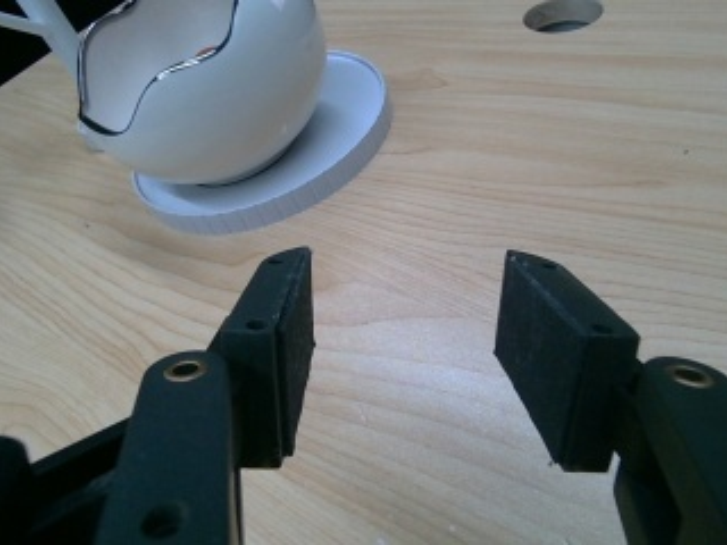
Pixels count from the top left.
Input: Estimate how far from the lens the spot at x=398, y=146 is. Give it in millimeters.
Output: 278 millimeters.
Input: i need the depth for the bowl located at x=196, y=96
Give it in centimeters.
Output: 20.7 centimeters.
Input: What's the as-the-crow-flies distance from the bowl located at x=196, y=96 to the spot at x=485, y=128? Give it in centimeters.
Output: 15.0 centimeters.
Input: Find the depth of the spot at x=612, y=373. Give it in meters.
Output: 0.074 meters.
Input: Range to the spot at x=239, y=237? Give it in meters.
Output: 0.266 meters.
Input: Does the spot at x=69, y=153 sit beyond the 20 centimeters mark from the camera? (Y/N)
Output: Y.
